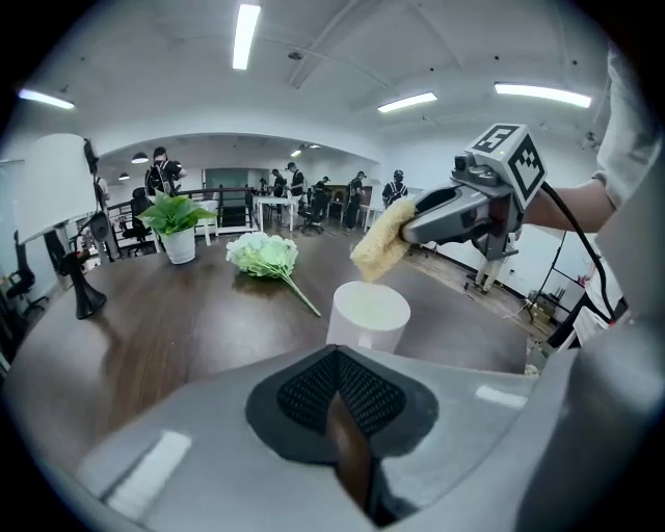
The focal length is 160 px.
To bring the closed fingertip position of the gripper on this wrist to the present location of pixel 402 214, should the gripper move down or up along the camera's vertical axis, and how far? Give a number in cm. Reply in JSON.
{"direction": "up", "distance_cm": 11.3}

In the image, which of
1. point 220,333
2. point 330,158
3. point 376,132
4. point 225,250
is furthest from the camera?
point 330,158

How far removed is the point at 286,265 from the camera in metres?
0.347

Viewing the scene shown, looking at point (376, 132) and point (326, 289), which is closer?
point (326, 289)

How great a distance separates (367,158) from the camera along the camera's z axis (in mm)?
3569

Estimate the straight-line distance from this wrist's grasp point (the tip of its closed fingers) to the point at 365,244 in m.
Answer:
0.102

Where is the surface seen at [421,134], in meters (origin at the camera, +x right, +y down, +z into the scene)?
(1.980, -3.035, 2.662)

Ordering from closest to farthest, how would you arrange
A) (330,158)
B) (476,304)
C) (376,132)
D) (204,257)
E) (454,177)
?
1. (454,177)
2. (476,304)
3. (204,257)
4. (376,132)
5. (330,158)

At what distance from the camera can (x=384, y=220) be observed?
0.166 m

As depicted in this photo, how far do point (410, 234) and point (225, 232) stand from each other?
3673mm

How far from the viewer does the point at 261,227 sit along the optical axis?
10.379ft

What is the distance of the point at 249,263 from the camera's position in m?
0.323

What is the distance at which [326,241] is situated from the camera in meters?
0.665

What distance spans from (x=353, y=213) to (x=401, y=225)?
405.3 cm

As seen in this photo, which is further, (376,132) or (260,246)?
(376,132)

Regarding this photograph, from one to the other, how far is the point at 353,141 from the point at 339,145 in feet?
1.388

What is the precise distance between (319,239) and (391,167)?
4085 mm

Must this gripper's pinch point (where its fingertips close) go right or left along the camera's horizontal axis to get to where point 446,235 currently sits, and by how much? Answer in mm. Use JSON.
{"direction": "right", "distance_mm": 114}

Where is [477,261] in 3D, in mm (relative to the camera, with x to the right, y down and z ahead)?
(2742, -123, 2399)

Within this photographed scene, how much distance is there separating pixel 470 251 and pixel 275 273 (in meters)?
3.545

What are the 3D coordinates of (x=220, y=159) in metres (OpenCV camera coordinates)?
(-2.973, -2.847, 3.108)

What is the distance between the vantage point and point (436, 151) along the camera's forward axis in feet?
8.294

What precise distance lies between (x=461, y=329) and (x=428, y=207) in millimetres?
245

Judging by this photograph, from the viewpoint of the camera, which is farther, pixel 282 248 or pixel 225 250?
pixel 225 250

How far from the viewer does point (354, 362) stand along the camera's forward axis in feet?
0.289

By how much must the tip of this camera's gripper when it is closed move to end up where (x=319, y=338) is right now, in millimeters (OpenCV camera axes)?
(-29, 50, 107)

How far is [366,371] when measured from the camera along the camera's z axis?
0.253 feet
